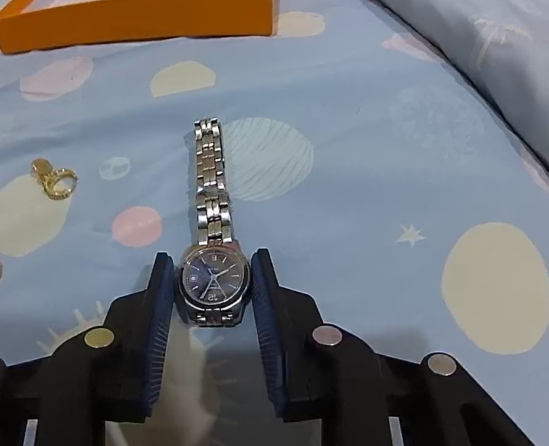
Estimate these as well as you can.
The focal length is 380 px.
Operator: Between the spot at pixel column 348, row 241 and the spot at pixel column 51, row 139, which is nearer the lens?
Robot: spot at pixel column 348, row 241
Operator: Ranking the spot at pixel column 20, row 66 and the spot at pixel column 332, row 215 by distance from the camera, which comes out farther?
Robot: spot at pixel column 20, row 66
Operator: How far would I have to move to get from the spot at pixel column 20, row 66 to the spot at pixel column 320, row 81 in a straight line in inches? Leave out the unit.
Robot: 8.0
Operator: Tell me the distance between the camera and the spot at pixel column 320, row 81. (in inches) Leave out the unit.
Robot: 7.4
